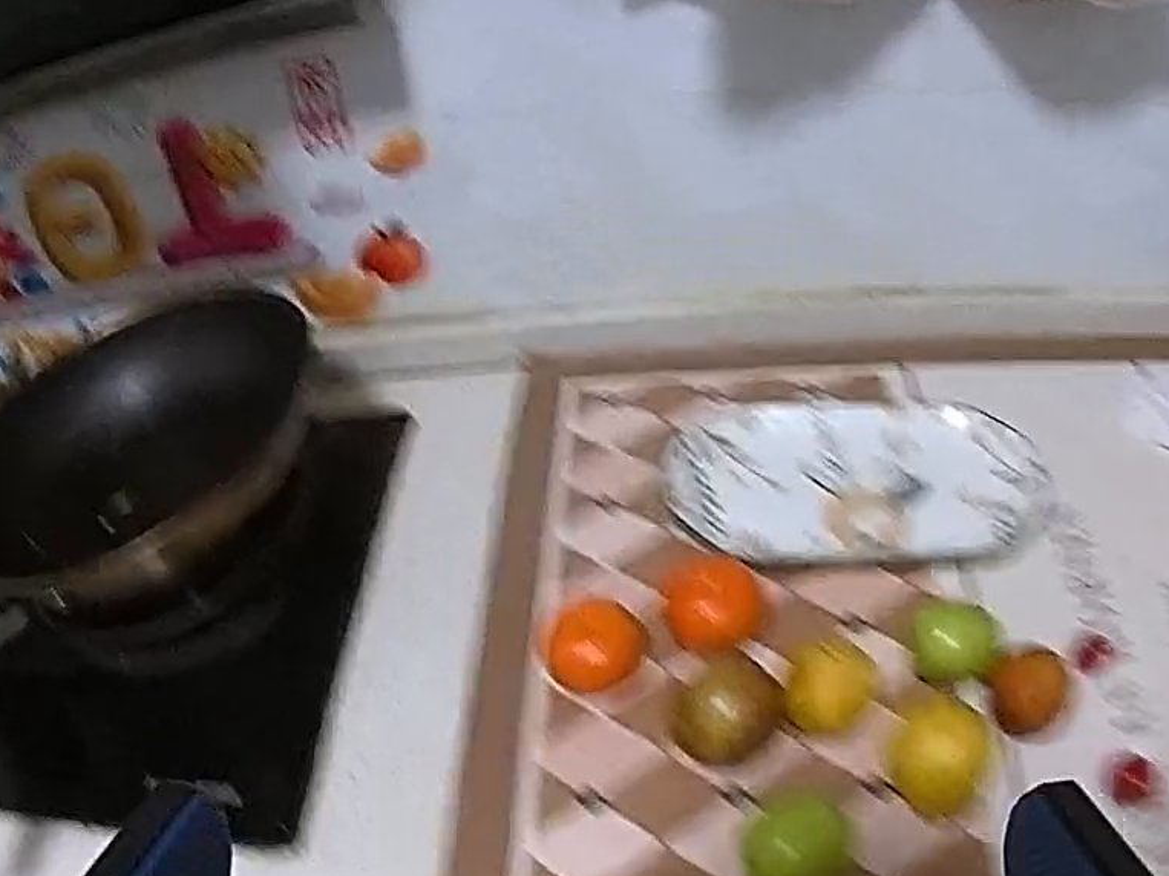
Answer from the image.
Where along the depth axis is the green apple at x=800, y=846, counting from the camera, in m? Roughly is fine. around 0.45 m
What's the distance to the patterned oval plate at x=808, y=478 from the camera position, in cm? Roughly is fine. around 69 cm
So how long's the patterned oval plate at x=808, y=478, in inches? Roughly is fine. around 11 in
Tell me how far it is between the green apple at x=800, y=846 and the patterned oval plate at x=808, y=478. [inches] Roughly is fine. around 12 in
